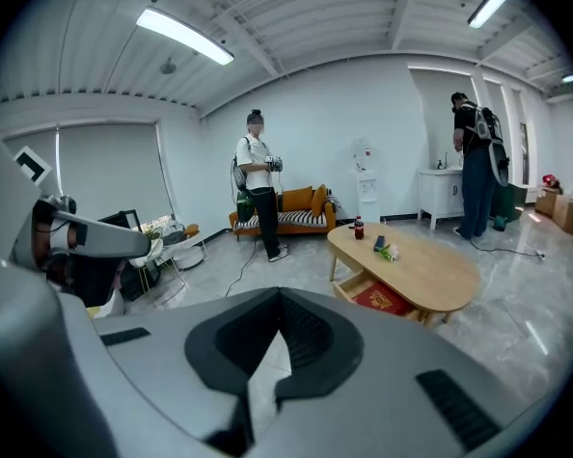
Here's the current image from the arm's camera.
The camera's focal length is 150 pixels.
Input: How far does the camera sit from the person @ (258, 182)?
Output: Seen from the camera, the person @ (258, 182) lies at a depth of 145 centimeters.
Input: How far does the camera sit from the point at (391, 266)?
Output: Seen from the camera, the point at (391, 266) lies at a depth of 63 centimeters.
Input: How far does the camera sit from the point at (346, 169)?
Output: Seen from the camera, the point at (346, 169) lies at a depth of 210 centimeters.
Input: How far does the camera sit from the orange sofa @ (290, 209)?
Output: Seen from the camera, the orange sofa @ (290, 209) lies at a depth of 239 centimeters.
Input: How far does the camera sit from the point at (202, 157)?
Output: Seen from the camera, the point at (202, 157) lies at a depth of 266 centimeters.
Input: How far does the camera sit from the point at (395, 235)?
Output: Seen from the camera, the point at (395, 235) lies at a depth of 87 centimeters.
Input: Is the point at (413, 155) or the point at (177, 116) the nearer one?
Output: The point at (413, 155) and the point at (177, 116) differ in depth, and the closer of them is the point at (413, 155).
